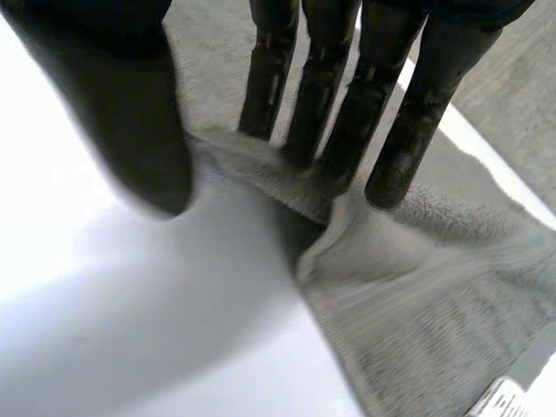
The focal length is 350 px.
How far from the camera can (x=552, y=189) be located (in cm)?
55.1

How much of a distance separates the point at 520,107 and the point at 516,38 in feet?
0.363

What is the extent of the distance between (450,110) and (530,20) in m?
0.167

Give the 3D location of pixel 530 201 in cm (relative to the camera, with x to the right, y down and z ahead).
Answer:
(39.5, -1.1, 54.1)

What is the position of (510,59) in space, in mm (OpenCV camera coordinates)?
(383, -245, 569)

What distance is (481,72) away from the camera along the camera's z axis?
601 millimetres

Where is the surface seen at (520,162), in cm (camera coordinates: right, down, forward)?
(40.4, -7.7, 57.6)

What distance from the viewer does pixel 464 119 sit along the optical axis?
621 millimetres

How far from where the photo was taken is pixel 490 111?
0.599 meters

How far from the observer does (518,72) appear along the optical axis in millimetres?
564

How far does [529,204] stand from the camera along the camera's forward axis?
533 millimetres

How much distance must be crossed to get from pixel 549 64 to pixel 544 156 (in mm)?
141

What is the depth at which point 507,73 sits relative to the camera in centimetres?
57.4

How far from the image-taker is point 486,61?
1.949 feet

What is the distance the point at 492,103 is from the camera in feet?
1.954
